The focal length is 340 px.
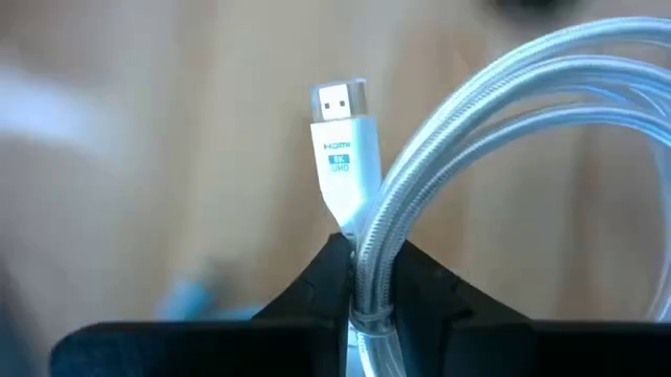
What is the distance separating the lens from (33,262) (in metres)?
0.181

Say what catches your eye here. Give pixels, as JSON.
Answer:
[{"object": "white cable", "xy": [432, 136]}]

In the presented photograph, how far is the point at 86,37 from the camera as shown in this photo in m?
0.182

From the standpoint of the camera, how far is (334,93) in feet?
0.313

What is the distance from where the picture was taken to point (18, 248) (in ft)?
0.598

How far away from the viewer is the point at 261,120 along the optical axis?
0.560 feet

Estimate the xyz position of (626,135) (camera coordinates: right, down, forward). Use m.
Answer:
(0.131, -0.026, 0.152)

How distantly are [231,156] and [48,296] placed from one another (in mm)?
125

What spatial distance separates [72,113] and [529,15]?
0.783 ft

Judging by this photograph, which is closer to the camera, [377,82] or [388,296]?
[388,296]

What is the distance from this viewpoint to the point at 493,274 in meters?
0.157

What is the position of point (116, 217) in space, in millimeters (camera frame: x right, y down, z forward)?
(-117, 13, 177)

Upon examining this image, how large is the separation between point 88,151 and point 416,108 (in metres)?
0.173

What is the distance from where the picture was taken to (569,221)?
0.154 m

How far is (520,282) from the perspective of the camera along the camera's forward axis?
15.5 centimetres

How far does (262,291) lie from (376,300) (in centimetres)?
9.5

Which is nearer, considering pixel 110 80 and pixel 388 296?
pixel 388 296
